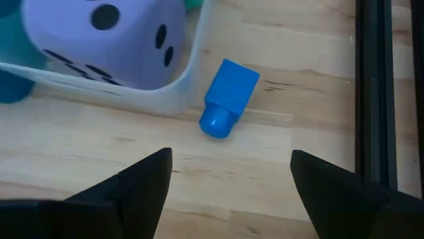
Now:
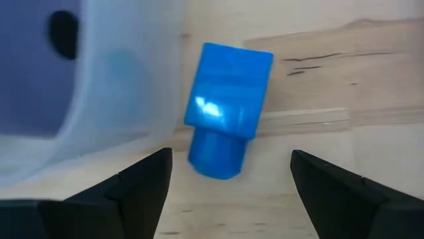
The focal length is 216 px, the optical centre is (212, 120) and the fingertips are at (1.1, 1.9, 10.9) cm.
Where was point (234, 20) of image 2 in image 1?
[240, 50]
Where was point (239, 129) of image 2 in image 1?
[234, 108]
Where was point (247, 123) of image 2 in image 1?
[239, 106]
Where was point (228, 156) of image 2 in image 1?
[224, 123]
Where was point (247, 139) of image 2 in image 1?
[237, 116]
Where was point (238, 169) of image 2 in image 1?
[227, 134]
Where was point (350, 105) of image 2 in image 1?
[295, 115]
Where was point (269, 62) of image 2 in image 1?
[257, 78]
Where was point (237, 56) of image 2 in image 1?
[240, 70]
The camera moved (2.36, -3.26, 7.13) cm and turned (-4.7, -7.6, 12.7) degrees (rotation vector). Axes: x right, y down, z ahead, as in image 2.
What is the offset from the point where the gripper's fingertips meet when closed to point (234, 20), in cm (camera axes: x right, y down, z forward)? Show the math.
Same point in image 1: (240, 50)
Lens distortion: small
Corrected for the turn = (240, 50) rotated by (4.7, 7.6, -12.7) degrees = (252, 20)
Parallax in x = 252 − 234 = 18 px
Pixels from centre = 252 − 212 = 40 px
Depth = (focal length × move right − pixels from centre × move ahead) ÷ parallax = (216 × 2.36 − 40 × 7.13) ÷ 18 = (509.76 − 285.2) ÷ 18 = 224.56 ÷ 18 = 12.5 cm
Right of the camera = (x − centre x) × depth ÷ focal length = (234 − 212) × 12.5 ÷ 216 = 1.3 cm
Down from the camera = (y − centre y) × depth ÷ focal length = (20 − 120) × 12.5 ÷ 216 = -5.8 cm
From the fingertips = (right, down, depth) − fingertips = (1.3, -5.8, 12.5) − (1.1, 1.9, 10.9) = (0.2, -7.7, 1.6) cm
Between the fingers? no
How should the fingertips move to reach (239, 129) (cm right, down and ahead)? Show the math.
Same point in image 1: (234, 108)
Lens distortion: small
Corrected for the turn = (234, 108) rotated by (4.7, 7.6, -12.7) degrees = (258, 82)
Parallax in y = 82 − 129 = -47 px
Pixels from centre = 82 − 120 = -38 px
Depth = (focal length × move down − pixels from centre × move ahead) ÷ parallax = (216 × (-3.26) − (-38) × 7.13) ÷ (-47) = (-704.16 − (-270.94)) ÷ (-47) = -433.22 ÷ (-47) = 9.2 cm
Right of the camera = (x − centre x) × depth ÷ focal length = (239 − 212) × 9.2 ÷ 216 = 1.1 cm
Down from the camera = (y − centre y) × depth ÷ focal length = (129 − 120) × 9.2 ÷ 216 = 0.4 cm
From the fingertips = (right, down, depth) − fingertips = (1.1, 0.4, 9.2) − (1.1, 1.9, 10.9) = (0.0, -1.5, -1.7) cm
Between the fingers? no
